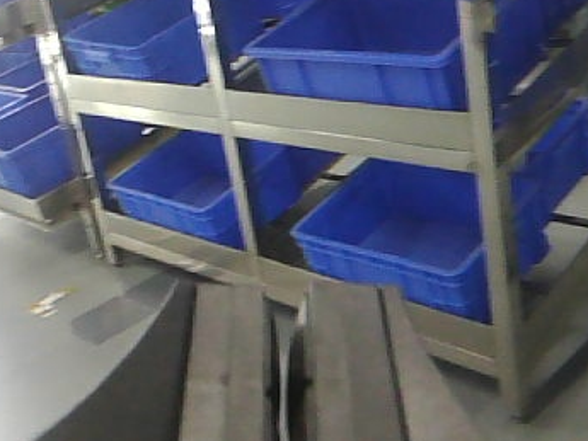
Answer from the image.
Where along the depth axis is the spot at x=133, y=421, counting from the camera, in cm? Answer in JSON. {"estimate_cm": 8.3}
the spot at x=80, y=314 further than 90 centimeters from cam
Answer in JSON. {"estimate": true}
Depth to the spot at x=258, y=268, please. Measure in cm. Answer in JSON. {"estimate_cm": 191.5}
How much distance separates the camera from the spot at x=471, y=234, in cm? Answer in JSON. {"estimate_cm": 183.7}
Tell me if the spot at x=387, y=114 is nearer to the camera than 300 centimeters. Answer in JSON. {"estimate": true}
